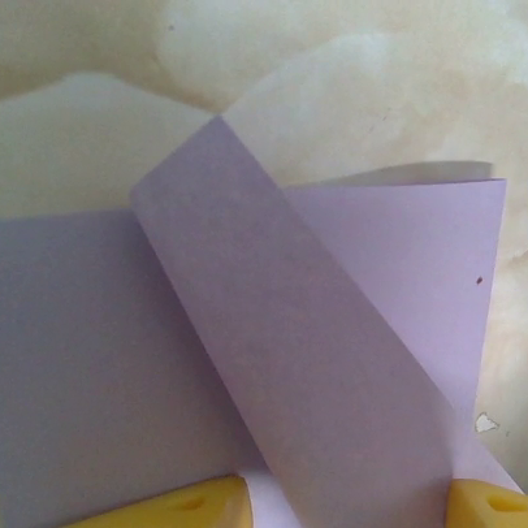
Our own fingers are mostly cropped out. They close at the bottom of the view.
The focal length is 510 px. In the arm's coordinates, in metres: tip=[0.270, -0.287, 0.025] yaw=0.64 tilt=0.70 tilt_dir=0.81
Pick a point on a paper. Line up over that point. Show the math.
Paper: pixel (323, 390)
Spot straight below the gripper: (345, 503)
Error right in the picture ≈ -0.006 m
Error up in the picture ≈ 0.026 m
Picture right, in the arm's axes = (cos(yaw), sin(yaw)) = (cos(0.64), sin(0.64)) = (0.802, 0.597)
Picture up, in the arm's axes = (-sin(yaw), cos(yaw)) = (-0.597, 0.802)
Move = error right · picture right + error up · picture up = -0.006 · (0.802, 0.597) + 0.026 · (-0.597, 0.802) = (-0.020, 0.017) m
Target = tip + move = (0.270, -0.287) + (-0.020, 0.017) = (0.250, -0.270) m
Distance to move = √((-0.020)² + 0.017²) = 0.026 m
Already lined up (within 0.02 m)? 0.026 ≥ 0.02, so no
